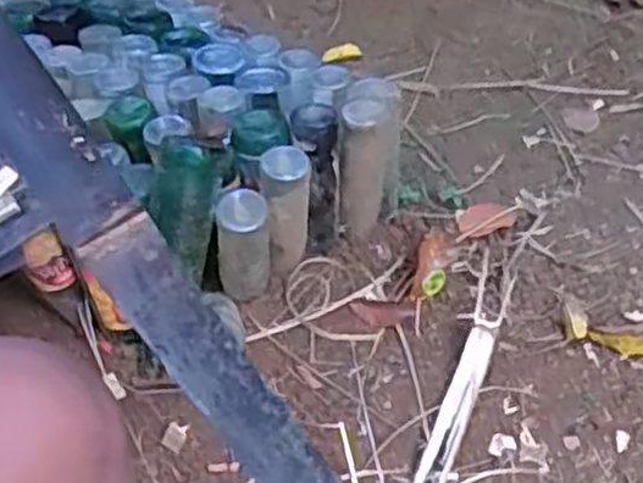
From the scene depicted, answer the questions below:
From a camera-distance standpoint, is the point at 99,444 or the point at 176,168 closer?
the point at 99,444

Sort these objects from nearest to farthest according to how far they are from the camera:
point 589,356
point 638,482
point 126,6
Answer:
point 638,482 < point 589,356 < point 126,6

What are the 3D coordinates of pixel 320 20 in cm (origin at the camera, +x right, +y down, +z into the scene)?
(-0.1, -40.5, 165.9)

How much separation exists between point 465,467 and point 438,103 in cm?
70.3

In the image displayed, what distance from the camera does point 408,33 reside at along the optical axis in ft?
5.301

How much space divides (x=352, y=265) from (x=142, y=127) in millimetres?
309

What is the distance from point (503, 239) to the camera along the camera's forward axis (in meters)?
1.171

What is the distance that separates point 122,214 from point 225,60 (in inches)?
33.52

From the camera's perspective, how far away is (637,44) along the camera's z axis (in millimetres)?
1562

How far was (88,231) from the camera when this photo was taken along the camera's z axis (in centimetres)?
34.4

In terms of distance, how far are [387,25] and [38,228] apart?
35.10 inches

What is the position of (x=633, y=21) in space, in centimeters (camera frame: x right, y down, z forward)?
(57.9, -40.2, 164.1)

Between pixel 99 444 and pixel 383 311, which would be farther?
pixel 383 311

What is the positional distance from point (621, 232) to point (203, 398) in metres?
0.934

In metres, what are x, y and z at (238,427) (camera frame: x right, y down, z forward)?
(-0.038, 0.085, 0.381)

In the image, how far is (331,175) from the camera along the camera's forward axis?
107.6 cm

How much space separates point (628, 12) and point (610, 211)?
0.623 meters

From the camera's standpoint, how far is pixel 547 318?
1.064 m

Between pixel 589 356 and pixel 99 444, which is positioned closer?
pixel 99 444

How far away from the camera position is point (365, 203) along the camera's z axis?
1.124 m

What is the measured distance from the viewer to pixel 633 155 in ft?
4.302

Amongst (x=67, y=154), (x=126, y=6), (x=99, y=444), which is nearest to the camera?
(x=67, y=154)

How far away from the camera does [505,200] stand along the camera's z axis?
4.082 feet
